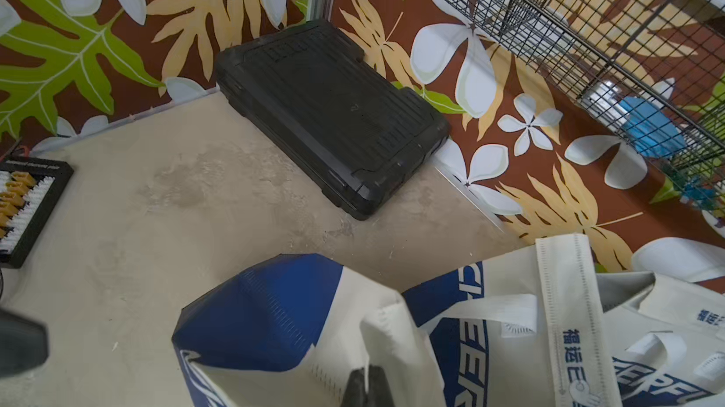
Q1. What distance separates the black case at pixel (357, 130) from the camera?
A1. That's 490 millimetres.

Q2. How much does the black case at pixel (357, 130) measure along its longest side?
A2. It comes to about 360 millimetres.

